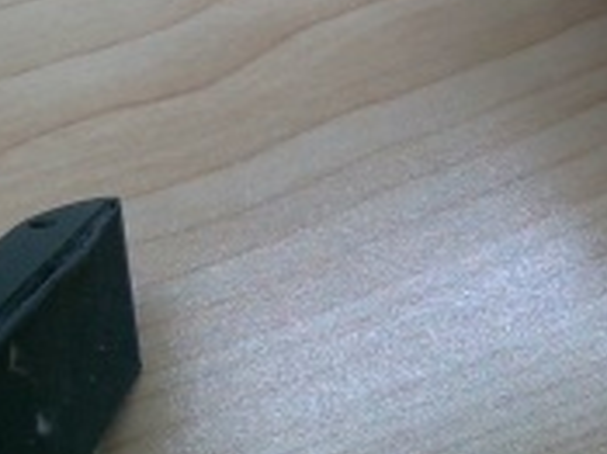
the surface at (81,220) camera distance - 9 cm
lens-to-surface at (53,67) distance - 13 cm
range to the surface at (81,341) - 8 cm
the surface at (230,105) distance from lens - 12 cm
the surface at (546,299) distance to camera - 10 cm
the surface at (487,434) camera range - 10 cm
the surface at (171,233) range from camera - 11 cm
